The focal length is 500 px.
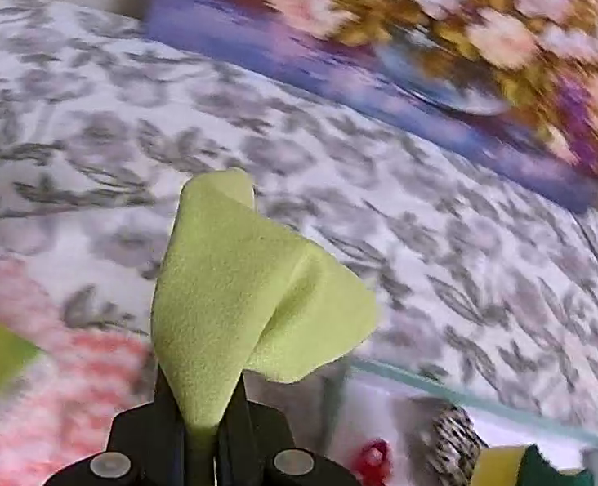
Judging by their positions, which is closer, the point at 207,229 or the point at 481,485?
the point at 207,229

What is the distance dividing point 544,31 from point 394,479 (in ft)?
1.44

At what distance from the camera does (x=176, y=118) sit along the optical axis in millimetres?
427

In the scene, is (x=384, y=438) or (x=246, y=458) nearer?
(x=246, y=458)

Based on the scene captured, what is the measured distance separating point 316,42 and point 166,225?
25.6 centimetres

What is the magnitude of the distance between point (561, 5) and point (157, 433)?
52.9cm

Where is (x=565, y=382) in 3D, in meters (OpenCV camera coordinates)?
(0.268, 0.132, 0.430)

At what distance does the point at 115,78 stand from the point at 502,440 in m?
0.46

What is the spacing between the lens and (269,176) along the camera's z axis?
0.42 m

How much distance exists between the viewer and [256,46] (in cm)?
48.6

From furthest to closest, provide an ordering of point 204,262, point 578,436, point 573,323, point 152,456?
point 573,323
point 578,436
point 204,262
point 152,456

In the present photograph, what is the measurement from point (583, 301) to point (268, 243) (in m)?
0.52

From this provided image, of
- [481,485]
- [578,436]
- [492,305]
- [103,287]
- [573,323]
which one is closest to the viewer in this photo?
[481,485]

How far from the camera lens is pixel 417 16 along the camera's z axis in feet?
1.49

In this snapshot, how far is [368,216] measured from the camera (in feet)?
1.39

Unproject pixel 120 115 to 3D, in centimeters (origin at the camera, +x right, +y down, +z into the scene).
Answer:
(-15.2, -11.1, 40.4)

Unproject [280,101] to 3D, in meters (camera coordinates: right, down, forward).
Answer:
(-0.015, -0.141, 0.491)

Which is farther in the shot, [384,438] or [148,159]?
[148,159]

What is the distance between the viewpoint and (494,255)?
1.570 feet

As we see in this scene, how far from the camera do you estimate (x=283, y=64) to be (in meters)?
0.50

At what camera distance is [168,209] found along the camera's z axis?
1.152ft

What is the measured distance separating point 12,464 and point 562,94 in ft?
1.94

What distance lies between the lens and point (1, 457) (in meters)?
0.20
